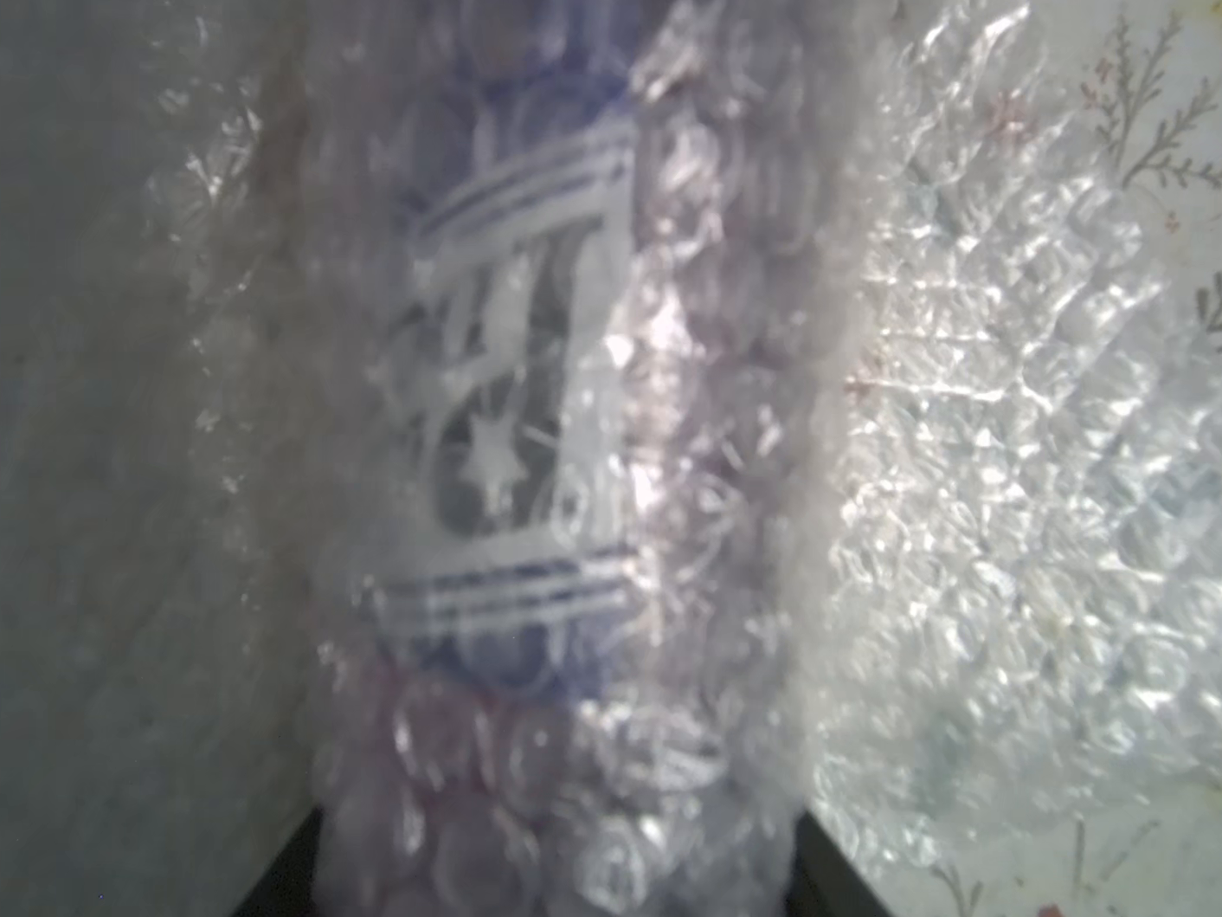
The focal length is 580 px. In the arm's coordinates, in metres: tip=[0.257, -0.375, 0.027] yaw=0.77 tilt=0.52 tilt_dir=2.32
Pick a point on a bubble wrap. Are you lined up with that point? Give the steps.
Bubble wrap: at (1094, 620)
Spot straight below the gripper: (554, 723)
Gap right in the image: about 0.104 m
Gap up in the image: about 0.016 m
Image right, in the arm's axes = (cos(yaw), sin(yaw)) = (cos(0.77), sin(0.77)) = (0.718, 0.696)
Image up, in the arm's axes = (-sin(yaw), cos(yaw)) = (-0.696, 0.718)
Move = gap right * image right + gap up * image up = 0.104 * (0.718, 0.696) + 0.016 * (-0.696, 0.718) = (0.064, 0.084) m
Goal = tip + move = (0.257, -0.375) + (0.064, 0.084) = (0.321, -0.291) m
Distance to move = sqrt(0.064^2 + 0.084^2) = 0.106 m
Lined up (within 0.02 m)? 0.106 >= 0.02, so no
